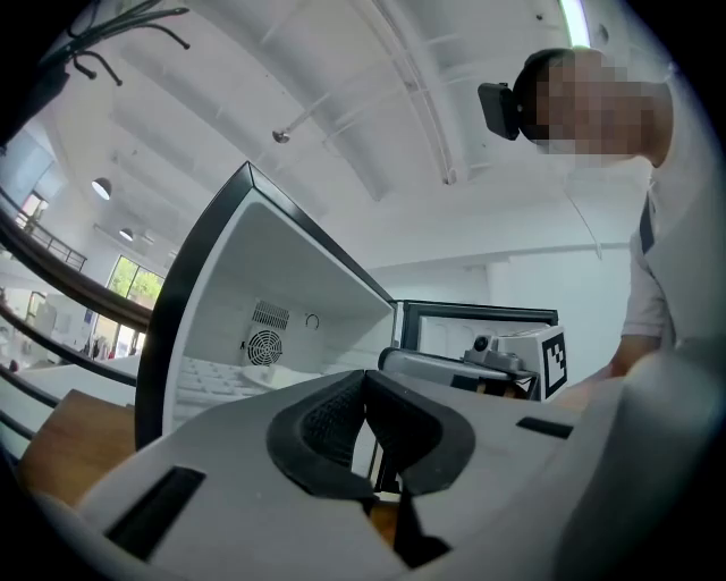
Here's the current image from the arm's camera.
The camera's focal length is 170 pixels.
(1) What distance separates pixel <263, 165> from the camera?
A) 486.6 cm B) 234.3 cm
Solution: B
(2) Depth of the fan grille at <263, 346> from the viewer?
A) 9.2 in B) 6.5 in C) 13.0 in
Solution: C
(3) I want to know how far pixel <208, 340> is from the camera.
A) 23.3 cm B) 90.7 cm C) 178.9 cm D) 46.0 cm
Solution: A
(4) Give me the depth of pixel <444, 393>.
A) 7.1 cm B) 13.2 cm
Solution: A
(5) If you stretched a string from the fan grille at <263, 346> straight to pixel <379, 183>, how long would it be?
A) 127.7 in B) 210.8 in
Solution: A
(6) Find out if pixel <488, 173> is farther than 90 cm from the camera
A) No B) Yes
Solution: B
